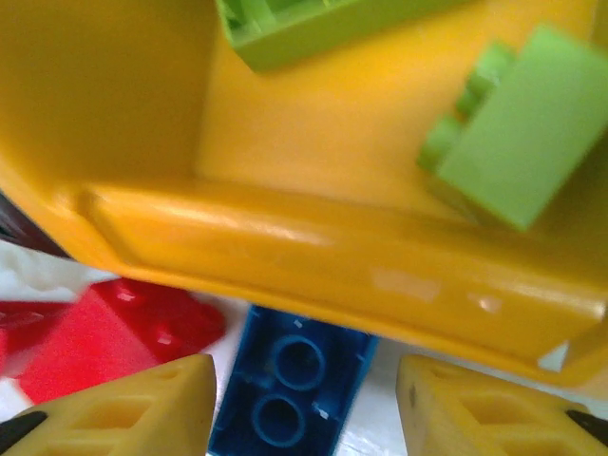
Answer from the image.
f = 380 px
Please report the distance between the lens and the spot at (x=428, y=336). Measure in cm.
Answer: 6.9 centimetres.
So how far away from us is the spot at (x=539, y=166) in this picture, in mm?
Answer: 65 millimetres.
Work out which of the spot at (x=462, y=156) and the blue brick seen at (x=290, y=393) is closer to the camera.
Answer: The spot at (x=462, y=156).
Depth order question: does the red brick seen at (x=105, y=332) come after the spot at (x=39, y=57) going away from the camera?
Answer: Yes.
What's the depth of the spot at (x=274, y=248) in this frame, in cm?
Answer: 6.7 centimetres.
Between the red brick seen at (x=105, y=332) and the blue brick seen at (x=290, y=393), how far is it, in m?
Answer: 0.048 metres.
